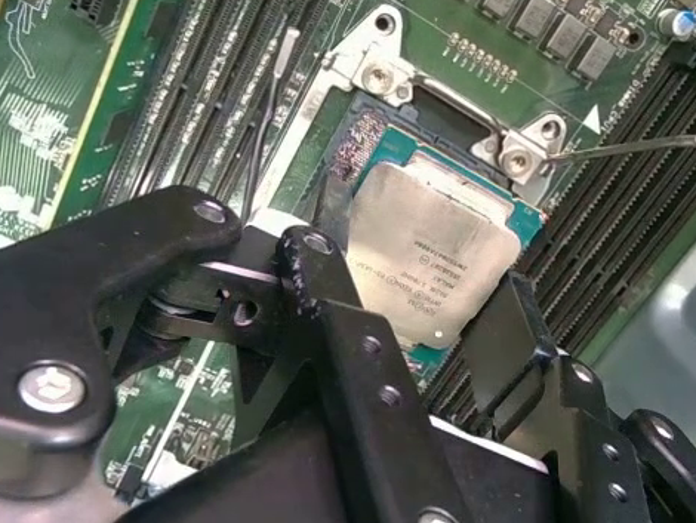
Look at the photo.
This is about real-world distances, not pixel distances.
Between the point at [89, 492] and the point at [188, 120], the distance is 12 cm.
The camera sees the point at [351, 21] at a depth of 16 cm.
The camera sees the point at [541, 116] at a depth of 17 cm.
The point at [397, 374] lies at roughly 8 cm from the camera.
